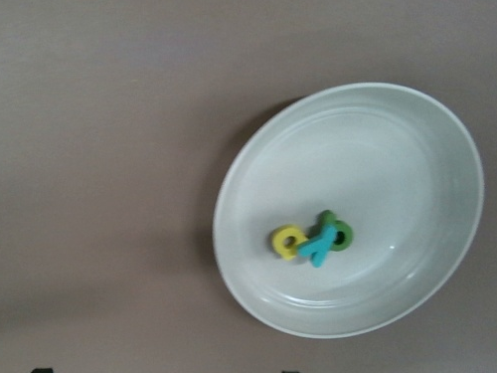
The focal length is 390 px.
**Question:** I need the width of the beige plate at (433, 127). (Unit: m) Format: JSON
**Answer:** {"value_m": 0.20}

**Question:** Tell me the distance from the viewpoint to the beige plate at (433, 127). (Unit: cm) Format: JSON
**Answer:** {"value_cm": 26}

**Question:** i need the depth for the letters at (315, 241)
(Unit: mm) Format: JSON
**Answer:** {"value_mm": 291}

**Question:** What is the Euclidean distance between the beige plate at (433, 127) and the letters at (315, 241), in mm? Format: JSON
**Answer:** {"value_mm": 112}

